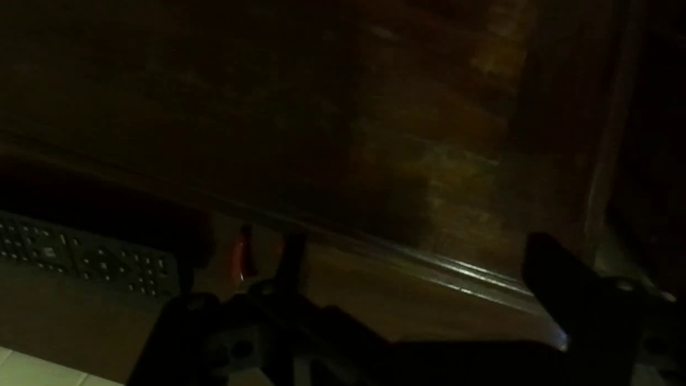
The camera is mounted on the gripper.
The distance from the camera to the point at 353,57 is 10.4 inches.
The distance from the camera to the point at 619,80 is 11.2 inches.
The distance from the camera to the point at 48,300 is 13.6 inches.
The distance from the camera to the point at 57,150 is 10.1 inches.
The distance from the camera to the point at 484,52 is 10.8 inches.
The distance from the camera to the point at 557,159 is 10.5 inches.
